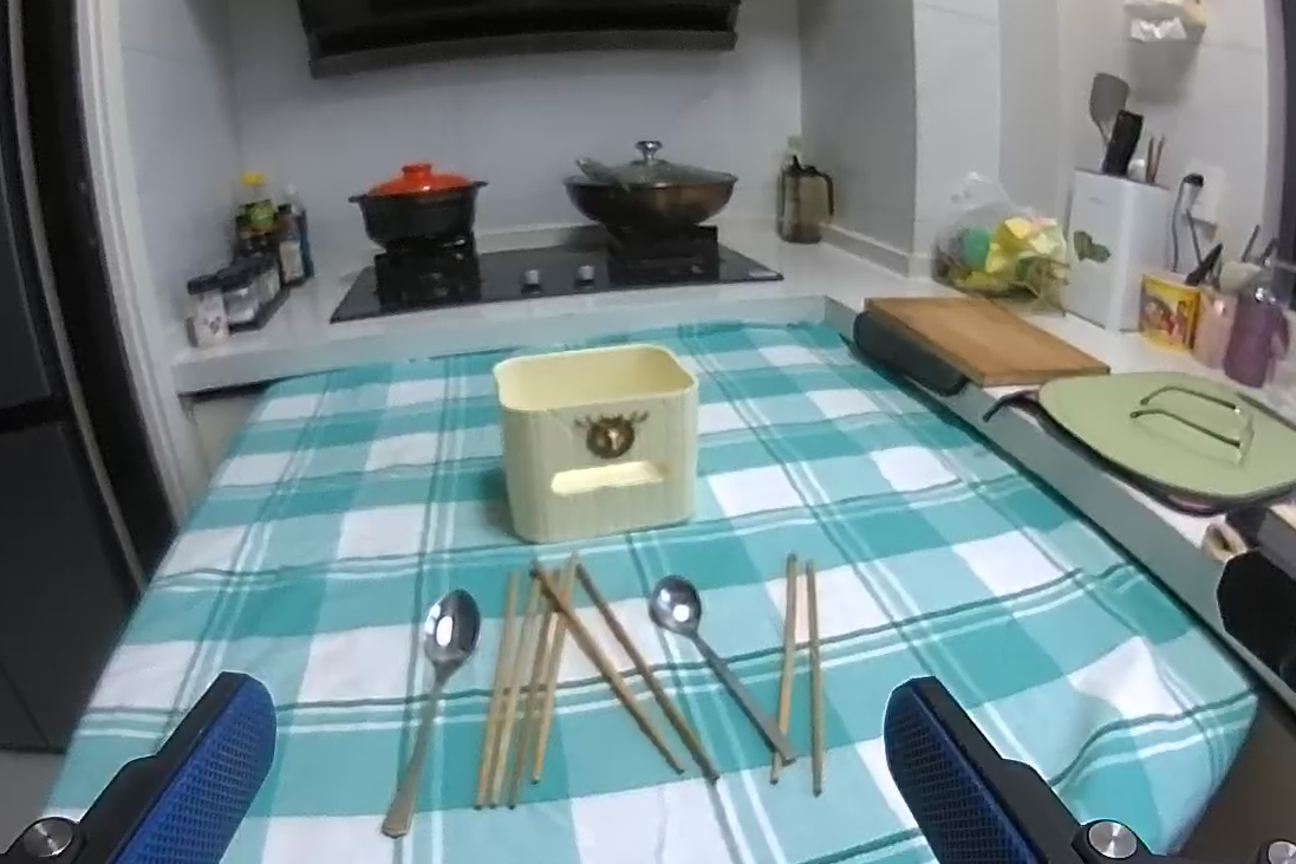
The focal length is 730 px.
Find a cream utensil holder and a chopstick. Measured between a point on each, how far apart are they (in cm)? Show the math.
Cream utensil holder: pixel (597, 424), depth: about 57.0 cm
Chopstick: pixel (591, 590), depth: about 54.8 cm
Offset in the image plane: about 12.6 cm
Depth offset = 57.0 - 54.8 = 2.2 cm
Total distance = sqrt(offset in the image plane^2 + depth offset^2) = sqrt(12.6^2 + 2.2^2) = 12.8 cm
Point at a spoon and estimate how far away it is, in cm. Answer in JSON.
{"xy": [453, 622], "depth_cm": 49.9}
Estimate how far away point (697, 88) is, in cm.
143.3
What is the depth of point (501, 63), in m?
1.36
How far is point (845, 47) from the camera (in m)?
1.22
